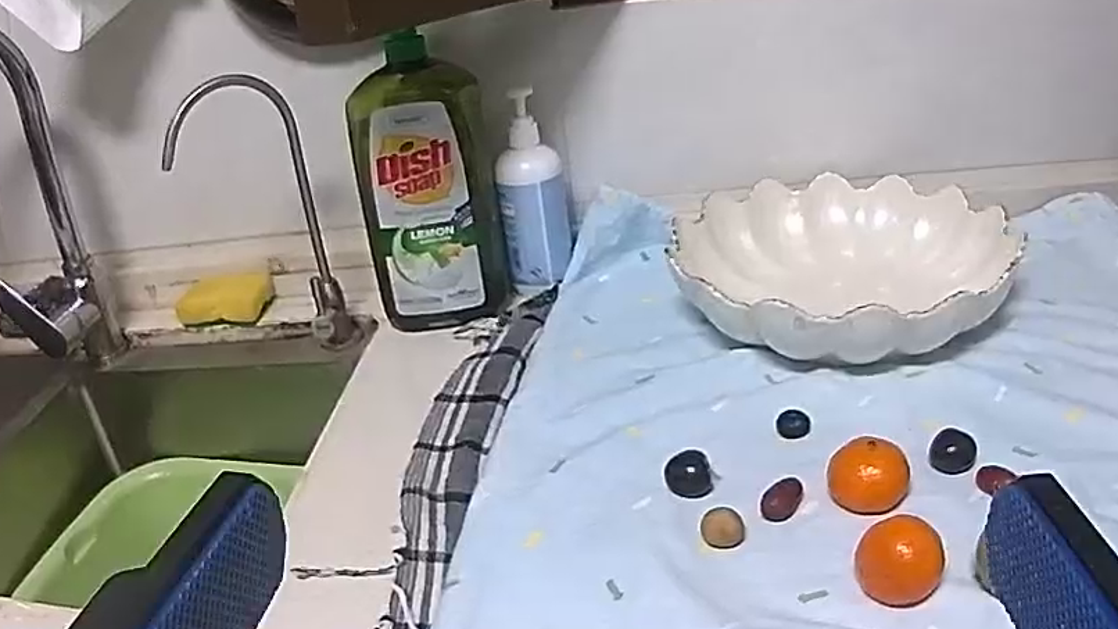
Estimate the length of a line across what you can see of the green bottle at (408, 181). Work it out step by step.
Actual size: about 11.0 cm
Edge pixels: (359, 189), (491, 168)
Size in pixels = sqrt((491 - 359)^2 + (189 - 168)^2) = 134 px
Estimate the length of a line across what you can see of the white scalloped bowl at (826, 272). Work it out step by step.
Actual size: about 27.3 cm
Edge pixels: (671, 262), (1012, 276)
Size in pixels = sqrt((1012 - 671)^2 + (276 - 262)^2) = 341 px
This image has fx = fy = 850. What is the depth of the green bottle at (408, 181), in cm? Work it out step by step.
Depth = focal length * actual size / size in pixels = 850 * 11.0 / 134 = 69.8 cm
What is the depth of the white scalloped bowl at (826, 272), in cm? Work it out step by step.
Depth = focal length * actual size / size in pixels = 850 * 27.3 / 341 = 68.0 cm
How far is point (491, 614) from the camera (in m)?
0.394
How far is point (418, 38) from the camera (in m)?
0.667
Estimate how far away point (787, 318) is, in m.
0.553
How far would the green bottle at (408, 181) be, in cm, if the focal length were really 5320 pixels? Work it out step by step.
Depth = focal length * actual size / size in pixels = 5320 * 11.0 / 134 = 436.7 cm
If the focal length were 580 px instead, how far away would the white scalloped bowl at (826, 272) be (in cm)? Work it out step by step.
Depth = focal length * actual size / size in pixels = 580 * 27.3 / 341 = 46.4 cm
